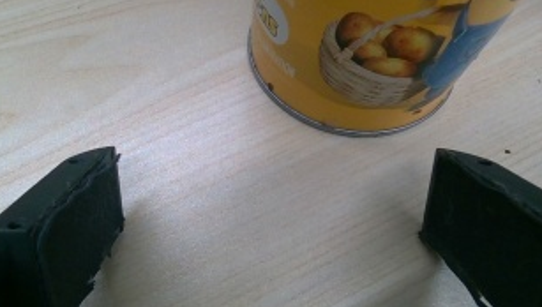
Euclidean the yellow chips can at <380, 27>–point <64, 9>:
11.5 cm.
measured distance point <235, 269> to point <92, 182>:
4.3 cm.
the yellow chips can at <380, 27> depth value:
8.1 cm.
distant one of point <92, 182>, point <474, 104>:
Point <474, 104>.
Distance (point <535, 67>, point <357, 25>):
9.0 cm.
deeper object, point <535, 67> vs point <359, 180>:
Point <535, 67>.
